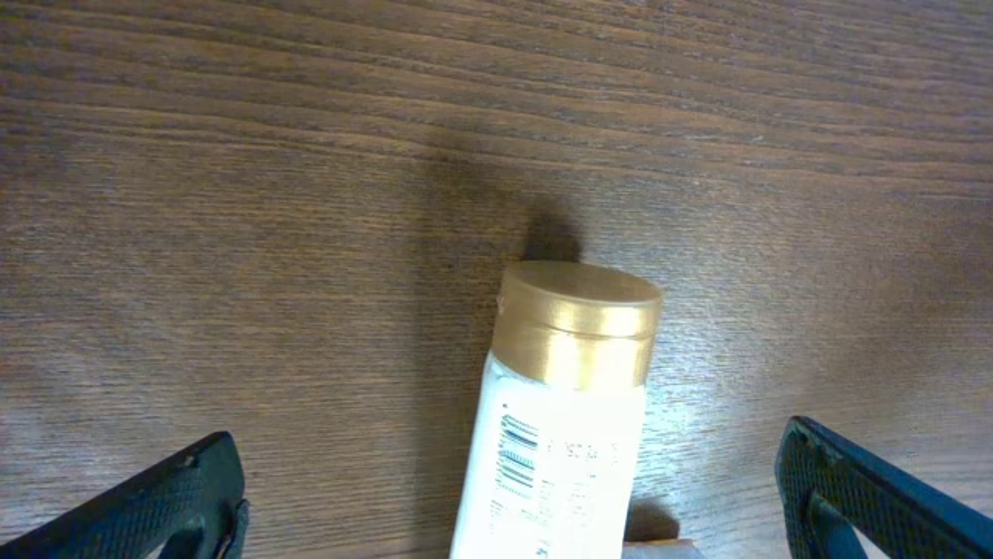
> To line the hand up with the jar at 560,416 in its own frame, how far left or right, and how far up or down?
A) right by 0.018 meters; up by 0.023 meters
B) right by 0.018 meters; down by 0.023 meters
B)
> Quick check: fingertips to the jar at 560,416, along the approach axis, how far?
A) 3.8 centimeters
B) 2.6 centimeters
A)
